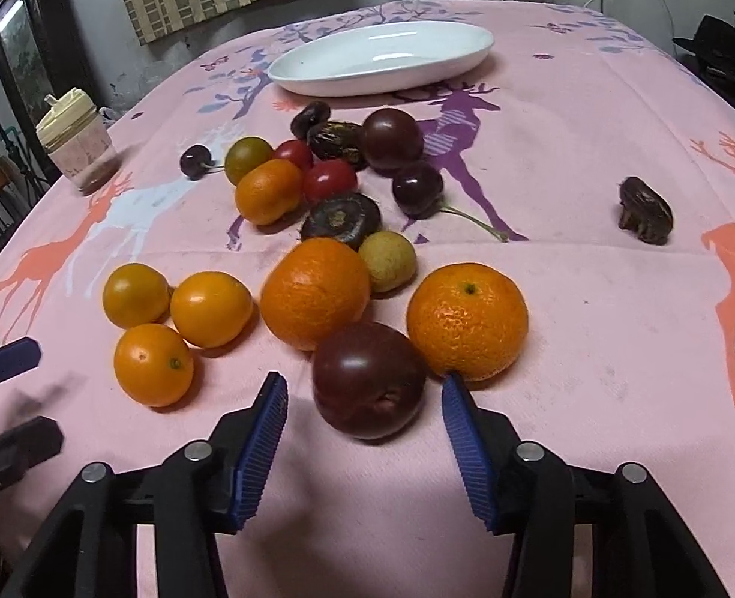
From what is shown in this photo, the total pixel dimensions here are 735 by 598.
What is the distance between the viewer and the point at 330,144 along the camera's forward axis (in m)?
0.222

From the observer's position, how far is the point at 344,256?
0.439 feet

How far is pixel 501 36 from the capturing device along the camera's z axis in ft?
1.283

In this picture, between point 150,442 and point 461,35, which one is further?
point 461,35

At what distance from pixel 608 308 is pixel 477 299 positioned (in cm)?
7.0

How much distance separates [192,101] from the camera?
0.435 meters

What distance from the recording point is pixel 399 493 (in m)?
0.108

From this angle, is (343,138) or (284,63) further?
(284,63)

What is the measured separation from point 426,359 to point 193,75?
687mm

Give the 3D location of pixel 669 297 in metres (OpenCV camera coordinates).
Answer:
(0.139, 0.001, 0.129)

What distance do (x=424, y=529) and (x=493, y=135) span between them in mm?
238

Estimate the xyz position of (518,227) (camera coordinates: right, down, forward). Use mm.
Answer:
(77, -36, 176)

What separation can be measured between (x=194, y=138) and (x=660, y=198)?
1.341 feet

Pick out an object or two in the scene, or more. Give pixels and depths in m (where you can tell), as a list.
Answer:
- dark plum (368,379): 0.107 m
- white plate (381,57): 0.382 m
- dark framed glass (12,28)

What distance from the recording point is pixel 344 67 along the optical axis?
385mm

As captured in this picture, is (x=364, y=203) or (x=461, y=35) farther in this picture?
(x=461, y=35)

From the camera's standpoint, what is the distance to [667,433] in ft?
0.312

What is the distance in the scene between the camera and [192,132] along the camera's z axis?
35.2 centimetres
